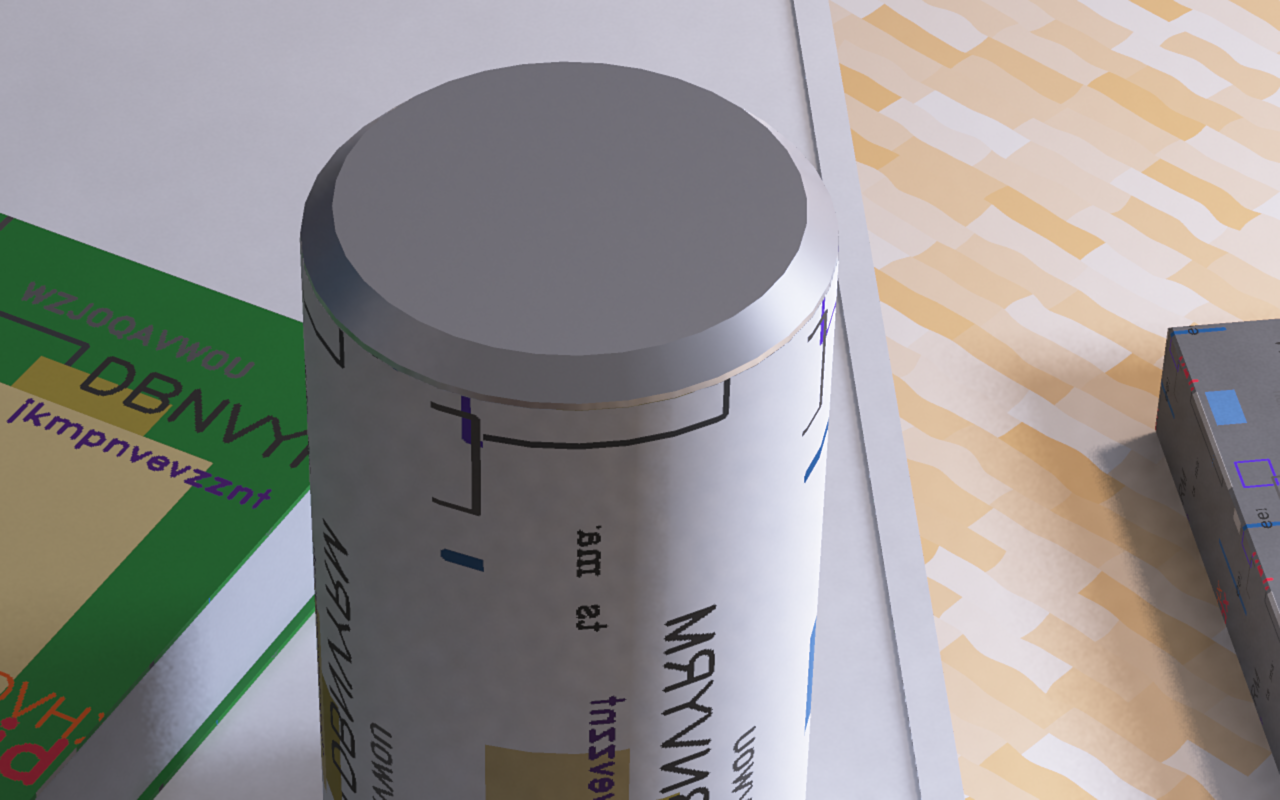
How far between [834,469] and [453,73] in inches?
4.72

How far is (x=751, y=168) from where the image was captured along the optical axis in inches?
21.13

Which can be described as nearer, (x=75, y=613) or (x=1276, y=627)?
(x=75, y=613)

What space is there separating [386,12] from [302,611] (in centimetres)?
15.5

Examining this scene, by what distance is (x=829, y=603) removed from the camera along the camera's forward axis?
655mm

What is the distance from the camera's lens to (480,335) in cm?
51.1

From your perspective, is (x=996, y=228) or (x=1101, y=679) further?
(x=996, y=228)

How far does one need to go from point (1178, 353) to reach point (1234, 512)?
53 mm

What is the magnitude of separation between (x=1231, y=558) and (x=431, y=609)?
0.45 meters

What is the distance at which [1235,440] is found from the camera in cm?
97.1

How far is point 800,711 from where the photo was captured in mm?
572

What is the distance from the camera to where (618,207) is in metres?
0.53

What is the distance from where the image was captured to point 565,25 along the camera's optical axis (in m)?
0.77

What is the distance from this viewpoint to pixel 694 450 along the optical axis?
51.8 centimetres

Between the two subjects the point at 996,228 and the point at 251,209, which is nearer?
the point at 251,209

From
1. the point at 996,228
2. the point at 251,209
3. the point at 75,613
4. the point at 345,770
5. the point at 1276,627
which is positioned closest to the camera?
the point at 345,770

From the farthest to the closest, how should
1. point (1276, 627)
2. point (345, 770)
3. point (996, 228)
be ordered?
point (996, 228)
point (1276, 627)
point (345, 770)

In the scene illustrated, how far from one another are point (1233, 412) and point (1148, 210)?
0.391ft

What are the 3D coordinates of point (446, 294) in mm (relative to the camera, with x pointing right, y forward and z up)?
(-23, 517, 13)

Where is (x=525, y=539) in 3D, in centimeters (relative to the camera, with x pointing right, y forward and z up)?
(-1.4, 52.3, -1.7)

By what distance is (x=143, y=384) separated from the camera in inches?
25.66

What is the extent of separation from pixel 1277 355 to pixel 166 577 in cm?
43.2

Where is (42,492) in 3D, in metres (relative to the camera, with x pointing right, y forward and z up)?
(-0.087, 0.633, -0.013)
